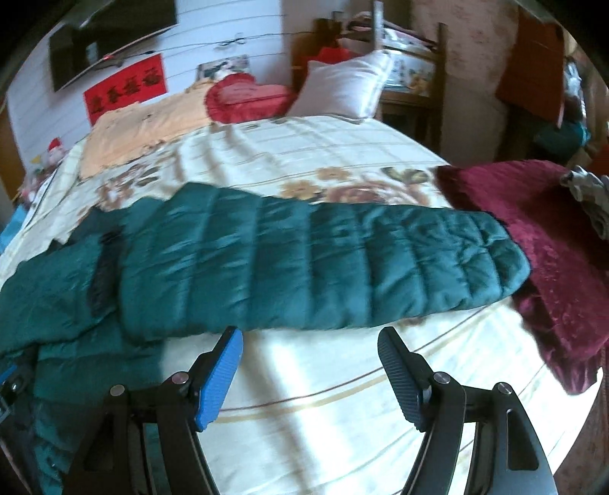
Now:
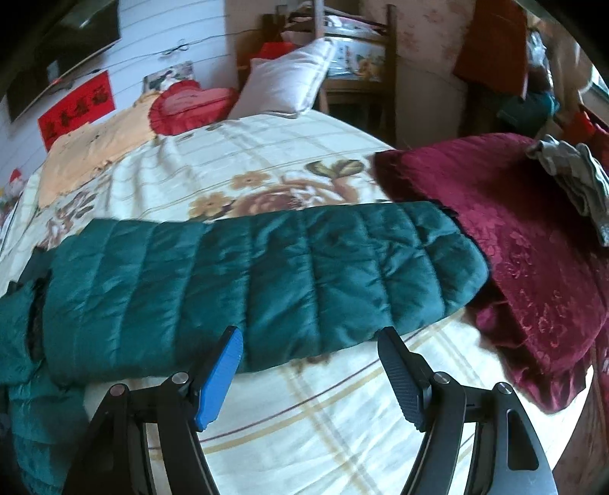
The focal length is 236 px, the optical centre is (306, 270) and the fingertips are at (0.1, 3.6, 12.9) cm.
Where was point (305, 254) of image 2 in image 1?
[405, 239]
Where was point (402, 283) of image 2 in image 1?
[474, 269]
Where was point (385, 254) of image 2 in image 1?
[460, 247]
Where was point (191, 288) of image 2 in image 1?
[315, 254]
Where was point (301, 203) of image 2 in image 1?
[384, 200]
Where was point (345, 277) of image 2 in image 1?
[437, 259]
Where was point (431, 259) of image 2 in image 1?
[491, 255]
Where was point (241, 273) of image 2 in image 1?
[355, 248]
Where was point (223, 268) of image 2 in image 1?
[340, 241]
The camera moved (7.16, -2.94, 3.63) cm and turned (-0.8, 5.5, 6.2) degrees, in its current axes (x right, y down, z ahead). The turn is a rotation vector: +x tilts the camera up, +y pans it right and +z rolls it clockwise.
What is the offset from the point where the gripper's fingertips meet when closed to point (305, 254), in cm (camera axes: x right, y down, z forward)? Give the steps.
Match in image 1: (405, 239)
Lens distortion: too large to triangulate
Depth ~ 18.3 cm
Right of the camera = (x - centre x) * depth / focal length = (305 - 306) * 18.3 / 236 = -0.1 cm
Down from the camera = (y - centre y) * depth / focal length = (254 - 270) * 18.3 / 236 = -1.2 cm
Offset = (right, down, depth) - fingertips = (-0.1, -1.2, 18.3) - (0.1, 3.6, 12.9) = (-0.2, -4.8, 5.4) cm
Between the fingers? no
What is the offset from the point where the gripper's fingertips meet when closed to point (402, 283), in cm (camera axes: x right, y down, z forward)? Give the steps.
Match in image 1: (474, 269)
Lens distortion: too large to triangulate
Depth ~ 16.4 cm
Right of the camera ~ 7.1 cm
Down from the camera ~ 0.9 cm
Offset = (right, down, depth) - fingertips = (7.1, 0.9, 16.4) - (0.1, 3.6, 12.9) = (7.0, -2.7, 3.5) cm
Between the fingers? no
